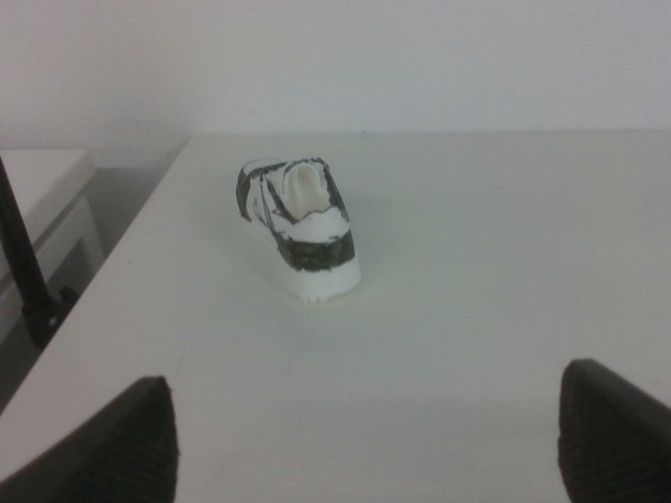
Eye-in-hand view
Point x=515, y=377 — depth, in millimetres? Roughly 337 mm
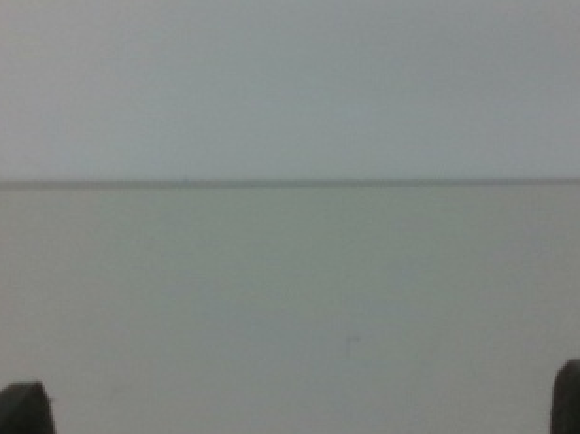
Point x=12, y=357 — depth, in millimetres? Roughly 548 mm
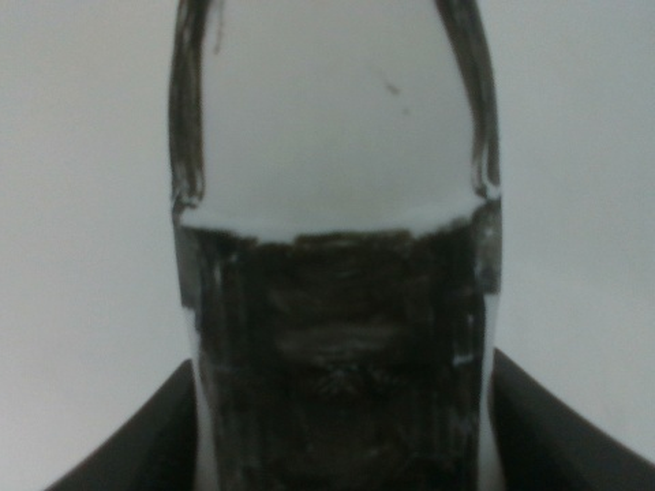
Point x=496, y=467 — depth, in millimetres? Roughly 103 mm
